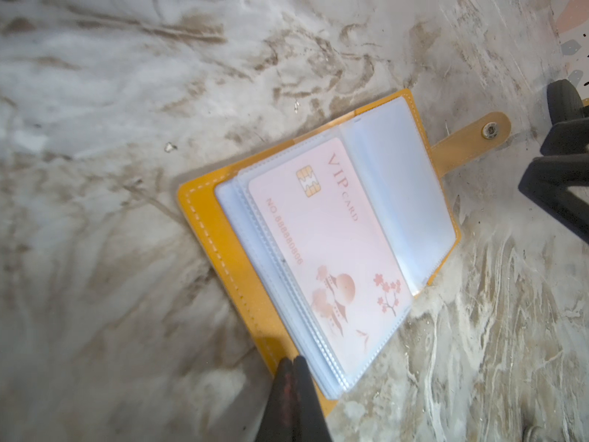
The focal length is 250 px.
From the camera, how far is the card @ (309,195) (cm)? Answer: 10.5 cm
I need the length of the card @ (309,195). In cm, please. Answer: 8.6 cm
